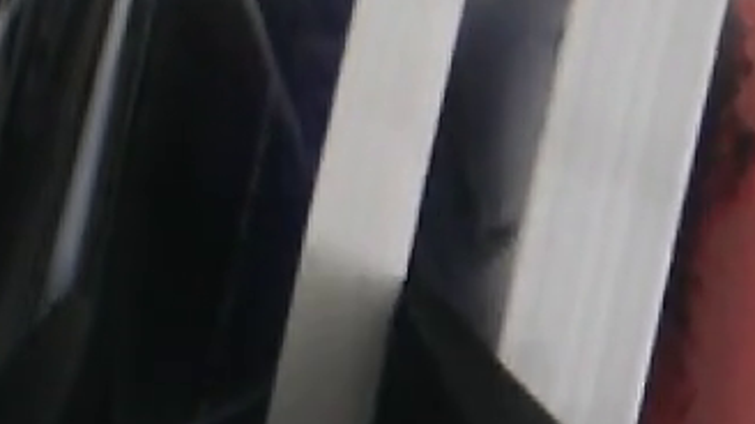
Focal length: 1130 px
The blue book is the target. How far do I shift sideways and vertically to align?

12 millimetres to the right and 21 millimetres up should do it.

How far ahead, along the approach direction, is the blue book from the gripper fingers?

Roughly 9 millimetres.

